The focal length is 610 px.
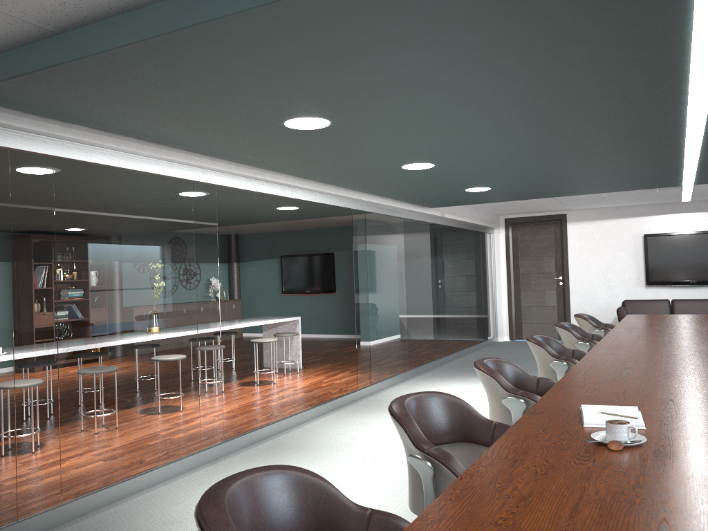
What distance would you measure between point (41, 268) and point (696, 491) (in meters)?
2.94

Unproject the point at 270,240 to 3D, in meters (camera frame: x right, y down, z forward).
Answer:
(-1.78, -0.52, 13.06)

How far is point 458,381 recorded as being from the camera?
6.86 metres

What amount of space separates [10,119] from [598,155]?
3.76 metres

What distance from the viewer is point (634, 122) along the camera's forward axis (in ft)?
11.5

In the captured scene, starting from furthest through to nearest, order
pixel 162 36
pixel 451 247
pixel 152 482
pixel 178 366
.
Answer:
pixel 451 247
pixel 178 366
pixel 152 482
pixel 162 36

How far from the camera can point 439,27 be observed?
81.3 inches

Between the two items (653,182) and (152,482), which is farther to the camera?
(653,182)

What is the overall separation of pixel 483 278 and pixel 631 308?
226 centimetres

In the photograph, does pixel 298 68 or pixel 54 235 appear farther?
pixel 54 235

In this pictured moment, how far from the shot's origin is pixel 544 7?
6.37 feet

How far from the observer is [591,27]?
2.11 metres

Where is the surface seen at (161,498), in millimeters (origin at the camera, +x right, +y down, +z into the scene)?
(-1080, 1305, 3439)

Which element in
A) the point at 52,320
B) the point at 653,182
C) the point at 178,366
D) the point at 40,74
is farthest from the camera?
the point at 653,182

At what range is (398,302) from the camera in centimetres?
698

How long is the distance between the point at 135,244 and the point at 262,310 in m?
9.63

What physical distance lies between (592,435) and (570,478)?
1.22ft

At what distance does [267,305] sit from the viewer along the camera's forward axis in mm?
13108

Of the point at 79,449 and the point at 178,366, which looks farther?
the point at 178,366

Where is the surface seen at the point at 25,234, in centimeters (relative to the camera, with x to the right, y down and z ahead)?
(-161, -15, 301)

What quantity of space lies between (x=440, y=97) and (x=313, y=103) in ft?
1.97

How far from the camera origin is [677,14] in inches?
79.8

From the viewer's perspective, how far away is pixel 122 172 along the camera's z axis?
3555 mm
